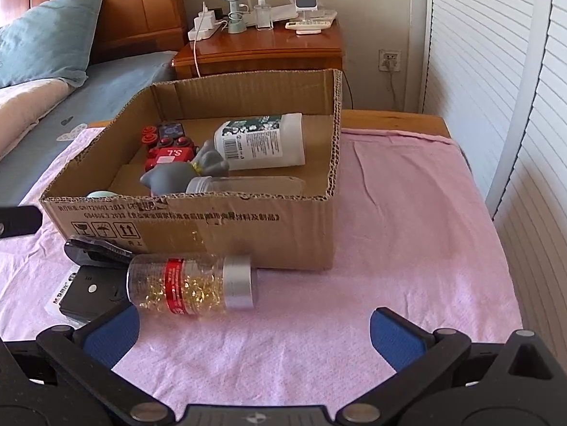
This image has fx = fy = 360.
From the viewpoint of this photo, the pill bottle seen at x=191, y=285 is 24 cm away.
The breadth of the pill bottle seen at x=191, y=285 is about 4 cm.
